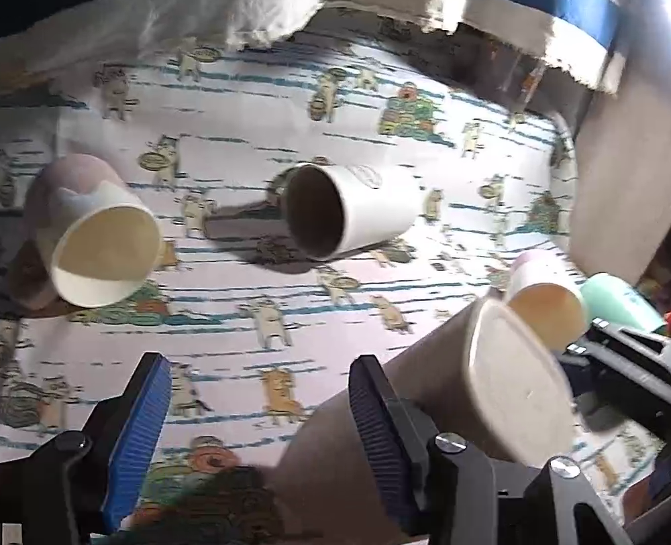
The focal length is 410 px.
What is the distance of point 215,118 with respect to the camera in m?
0.34

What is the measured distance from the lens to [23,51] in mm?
181

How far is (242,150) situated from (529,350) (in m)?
0.31

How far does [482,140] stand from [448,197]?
0.08 m

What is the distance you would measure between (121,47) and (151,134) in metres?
0.13

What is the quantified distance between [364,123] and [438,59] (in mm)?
214

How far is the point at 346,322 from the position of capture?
0.31m

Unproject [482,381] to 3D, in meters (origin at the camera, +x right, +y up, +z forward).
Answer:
(0.043, -0.031, 0.111)

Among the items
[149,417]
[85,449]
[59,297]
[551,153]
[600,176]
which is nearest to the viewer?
[85,449]

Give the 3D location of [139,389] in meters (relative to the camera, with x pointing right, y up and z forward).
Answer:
(-0.048, -0.030, 0.093)

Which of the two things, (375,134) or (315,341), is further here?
(375,134)

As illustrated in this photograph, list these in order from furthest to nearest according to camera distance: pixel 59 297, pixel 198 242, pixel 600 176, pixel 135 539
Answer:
pixel 600 176, pixel 198 242, pixel 59 297, pixel 135 539

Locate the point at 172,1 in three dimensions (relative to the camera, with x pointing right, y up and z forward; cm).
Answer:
(-8.9, 16.1, 19.0)

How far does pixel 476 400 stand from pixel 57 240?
0.23 meters

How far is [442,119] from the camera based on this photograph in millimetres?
433

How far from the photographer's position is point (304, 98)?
0.36 m

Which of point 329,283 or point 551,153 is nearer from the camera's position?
point 329,283

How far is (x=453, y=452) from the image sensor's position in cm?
7.9

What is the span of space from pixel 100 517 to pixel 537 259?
378 mm

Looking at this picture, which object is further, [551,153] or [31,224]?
[551,153]

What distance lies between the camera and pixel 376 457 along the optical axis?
94 mm

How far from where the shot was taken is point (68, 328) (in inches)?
9.04

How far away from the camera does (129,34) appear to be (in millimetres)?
195
